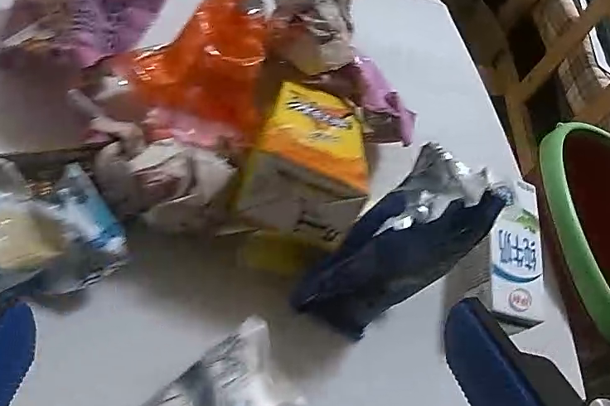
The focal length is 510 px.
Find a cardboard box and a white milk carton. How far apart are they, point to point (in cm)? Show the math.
Cardboard box: pixel (307, 171), depth ~ 23.3 cm
White milk carton: pixel (500, 272), depth ~ 29.4 cm
Offset in the image plane ~ 15.1 cm
Depth offset = 29.4 - 23.3 = 6.1 cm
Straight-line distance = sqrt(offset in the image plane**2 + depth offset**2) = sqrt(15.1**2 + 6.1**2) = 16.3 cm
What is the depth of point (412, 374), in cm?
28.1
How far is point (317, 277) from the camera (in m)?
0.265
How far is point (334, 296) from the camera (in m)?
0.275
